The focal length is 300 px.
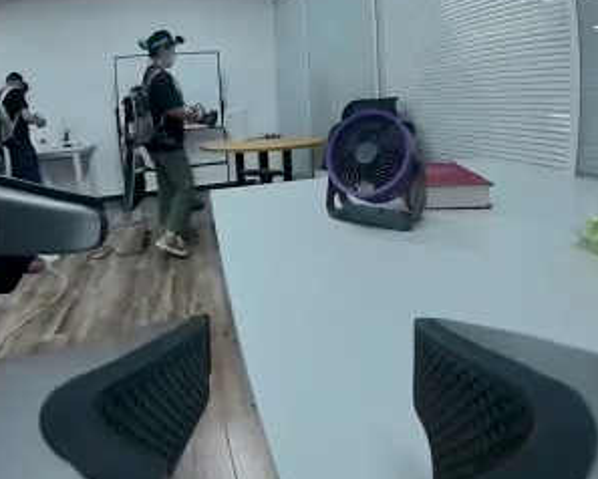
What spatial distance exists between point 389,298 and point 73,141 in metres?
4.108

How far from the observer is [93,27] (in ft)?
8.663

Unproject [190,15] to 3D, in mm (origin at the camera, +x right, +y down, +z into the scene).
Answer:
(-1346, -2639, 2900)

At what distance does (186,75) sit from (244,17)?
106.6 cm

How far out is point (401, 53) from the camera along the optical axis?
132.1 cm

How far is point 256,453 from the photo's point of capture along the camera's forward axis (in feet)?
2.926

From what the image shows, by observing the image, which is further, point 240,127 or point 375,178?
point 240,127

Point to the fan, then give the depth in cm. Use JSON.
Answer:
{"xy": [377, 164], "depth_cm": 47.2}

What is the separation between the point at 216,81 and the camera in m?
3.165

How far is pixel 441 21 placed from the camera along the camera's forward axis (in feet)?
3.368

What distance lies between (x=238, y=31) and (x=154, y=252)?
2796 mm

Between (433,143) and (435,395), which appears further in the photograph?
(433,143)

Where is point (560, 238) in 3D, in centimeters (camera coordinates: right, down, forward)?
(40.3, 1.6, 39.0)

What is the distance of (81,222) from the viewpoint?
5.57 inches

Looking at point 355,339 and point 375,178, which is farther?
point 375,178

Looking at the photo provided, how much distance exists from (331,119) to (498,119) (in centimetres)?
148.6

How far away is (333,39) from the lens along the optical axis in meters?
1.922

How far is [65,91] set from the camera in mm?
2821
